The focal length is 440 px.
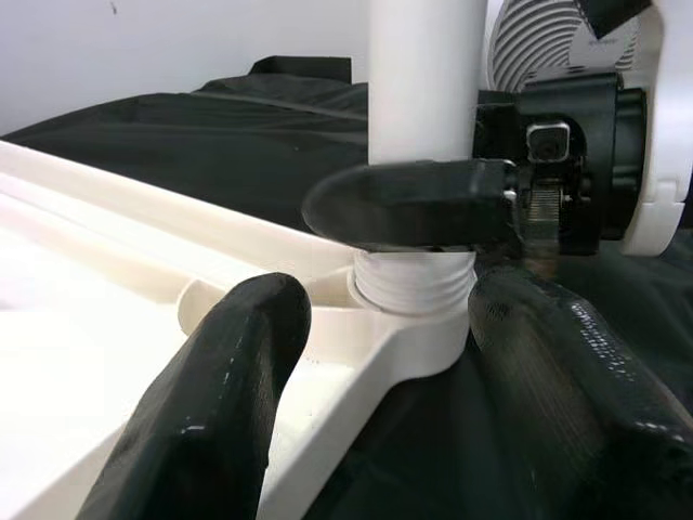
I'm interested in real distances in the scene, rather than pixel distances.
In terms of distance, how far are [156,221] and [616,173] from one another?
0.246 m

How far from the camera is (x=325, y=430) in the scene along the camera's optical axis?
0.469 feet

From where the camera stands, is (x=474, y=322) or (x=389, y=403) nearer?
(x=474, y=322)

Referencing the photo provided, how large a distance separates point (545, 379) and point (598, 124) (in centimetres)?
9.1

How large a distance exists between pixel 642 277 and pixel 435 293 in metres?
0.139

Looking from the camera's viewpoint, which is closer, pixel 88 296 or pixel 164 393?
pixel 164 393

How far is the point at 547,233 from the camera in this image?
130 millimetres

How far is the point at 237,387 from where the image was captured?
61 millimetres

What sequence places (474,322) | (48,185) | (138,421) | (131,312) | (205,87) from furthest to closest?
(205,87), (48,185), (131,312), (474,322), (138,421)

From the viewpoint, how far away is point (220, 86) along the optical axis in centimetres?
62.1

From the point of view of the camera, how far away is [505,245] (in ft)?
0.427

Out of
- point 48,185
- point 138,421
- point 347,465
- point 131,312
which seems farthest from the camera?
point 48,185

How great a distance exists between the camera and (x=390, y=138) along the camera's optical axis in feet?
0.469

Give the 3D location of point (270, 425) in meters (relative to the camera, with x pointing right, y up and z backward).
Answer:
(-0.014, -0.029, -0.076)

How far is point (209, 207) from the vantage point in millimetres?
247

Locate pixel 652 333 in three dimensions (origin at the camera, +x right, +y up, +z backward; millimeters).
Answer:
(138, -35, -201)

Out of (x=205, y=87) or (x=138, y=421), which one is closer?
(x=138, y=421)

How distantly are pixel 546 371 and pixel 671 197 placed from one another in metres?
0.090

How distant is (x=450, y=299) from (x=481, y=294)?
7.8cm

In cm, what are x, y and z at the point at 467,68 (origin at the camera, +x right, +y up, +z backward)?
(3.5, 5.7, -13.3)

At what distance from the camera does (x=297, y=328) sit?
0.094 meters

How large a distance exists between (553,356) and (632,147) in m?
0.091

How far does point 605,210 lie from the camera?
0.433 ft
